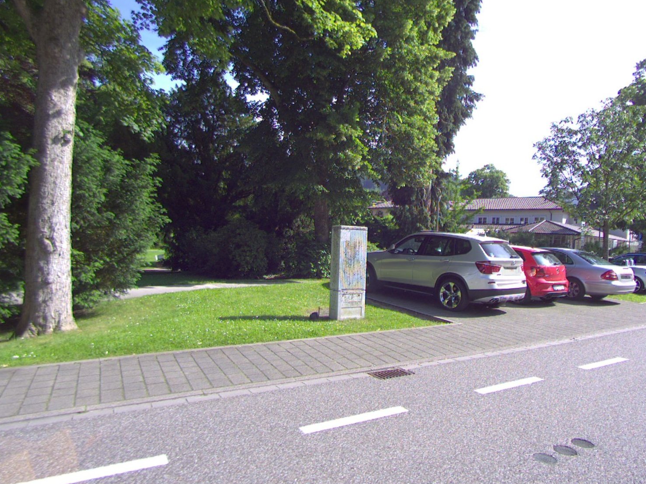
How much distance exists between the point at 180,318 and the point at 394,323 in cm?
368

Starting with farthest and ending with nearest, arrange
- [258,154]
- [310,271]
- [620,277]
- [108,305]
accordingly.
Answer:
[258,154] > [310,271] > [620,277] > [108,305]

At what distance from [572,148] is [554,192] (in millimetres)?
2611

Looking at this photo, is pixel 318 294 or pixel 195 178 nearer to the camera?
pixel 318 294

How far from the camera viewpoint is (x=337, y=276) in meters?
7.70

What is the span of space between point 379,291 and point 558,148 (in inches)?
347

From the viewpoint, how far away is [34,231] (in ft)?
21.9

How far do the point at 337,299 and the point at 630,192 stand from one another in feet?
35.4

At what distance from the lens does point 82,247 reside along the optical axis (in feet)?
33.5

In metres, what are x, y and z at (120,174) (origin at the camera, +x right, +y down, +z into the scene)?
(-3.80, -1.23, 8.30)

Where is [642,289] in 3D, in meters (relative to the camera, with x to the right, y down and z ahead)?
(11.94, 1.71, 15.66)

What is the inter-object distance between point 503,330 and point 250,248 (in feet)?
41.7

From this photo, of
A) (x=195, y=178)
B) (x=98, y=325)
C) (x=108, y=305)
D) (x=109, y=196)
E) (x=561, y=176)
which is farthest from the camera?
(x=195, y=178)

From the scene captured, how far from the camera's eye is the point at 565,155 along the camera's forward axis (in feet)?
47.4

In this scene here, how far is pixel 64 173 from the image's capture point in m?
7.04

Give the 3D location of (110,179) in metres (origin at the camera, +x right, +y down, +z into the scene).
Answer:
(-3.95, -1.12, 8.21)

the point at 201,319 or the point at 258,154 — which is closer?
the point at 201,319

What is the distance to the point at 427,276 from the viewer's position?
9.88 metres

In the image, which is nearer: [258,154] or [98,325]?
[98,325]

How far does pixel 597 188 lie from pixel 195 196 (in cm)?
2091

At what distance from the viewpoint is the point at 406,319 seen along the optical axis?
7.76 m

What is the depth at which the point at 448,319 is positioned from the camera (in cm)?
799

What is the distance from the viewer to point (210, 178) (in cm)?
2732
